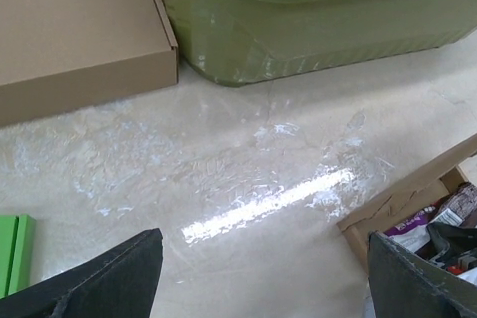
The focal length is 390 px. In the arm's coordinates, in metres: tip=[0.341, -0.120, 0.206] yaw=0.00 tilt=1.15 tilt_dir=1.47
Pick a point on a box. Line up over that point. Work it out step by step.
Box: at (374, 211)
Going straight down, the gripper lands at: (221, 268)
Offset right in the picture ≈ 0.121 m
Offset up in the picture ≈ 0.047 m
Picture right, in the arm's axes = (cos(yaw), sin(yaw)) = (cos(0.00), sin(0.00)) = (1.000, 0.000)
Picture up, in the arm's axes = (-sin(yaw), cos(yaw)) = (0.000, 1.000)
Move = offset right × picture right + offset up × picture up = 0.121 × (1.000, 0.000) + 0.047 × (0.000, 1.000) = (0.121, 0.047) m
Goal = tip + move = (0.341, -0.120) + (0.121, 0.047) = (0.462, -0.073) m
Length of the move = √(0.121² + 0.047²) = 0.130 m
Lined up to begin with (within 0.02 m)? 0.130 ≥ 0.02, so no
